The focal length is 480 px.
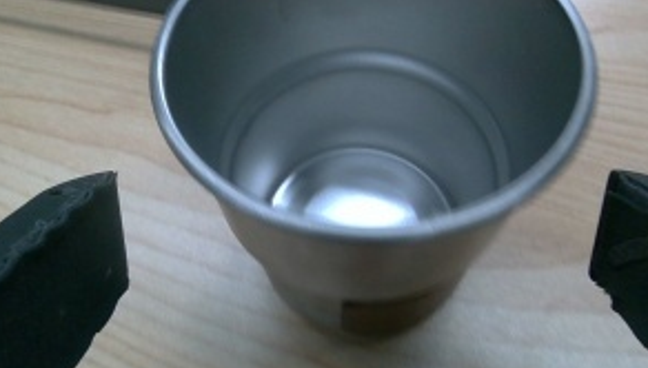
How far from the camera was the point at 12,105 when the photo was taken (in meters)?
0.194

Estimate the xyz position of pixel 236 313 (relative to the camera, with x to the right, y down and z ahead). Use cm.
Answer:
(-2.6, 3.9, 14.8)

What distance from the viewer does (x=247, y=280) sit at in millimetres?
153

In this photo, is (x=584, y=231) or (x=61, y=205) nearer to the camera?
(x=61, y=205)

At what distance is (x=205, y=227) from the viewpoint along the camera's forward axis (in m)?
0.163

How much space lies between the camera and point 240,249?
15.8 cm

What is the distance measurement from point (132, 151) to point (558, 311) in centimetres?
15.3

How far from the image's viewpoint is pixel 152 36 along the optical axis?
21.0 centimetres

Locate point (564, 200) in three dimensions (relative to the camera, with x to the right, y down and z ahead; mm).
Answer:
(80, 5, 161)

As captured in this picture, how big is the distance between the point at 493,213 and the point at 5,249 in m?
0.066

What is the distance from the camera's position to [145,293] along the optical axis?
0.152 meters

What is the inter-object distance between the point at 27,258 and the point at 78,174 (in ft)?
0.413

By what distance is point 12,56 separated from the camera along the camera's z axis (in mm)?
209

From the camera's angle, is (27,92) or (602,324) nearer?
(602,324)

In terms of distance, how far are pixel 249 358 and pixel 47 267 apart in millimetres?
86

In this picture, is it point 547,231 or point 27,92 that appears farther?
point 27,92

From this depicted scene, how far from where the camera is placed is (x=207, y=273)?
15.4 centimetres

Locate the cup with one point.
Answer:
(369, 114)
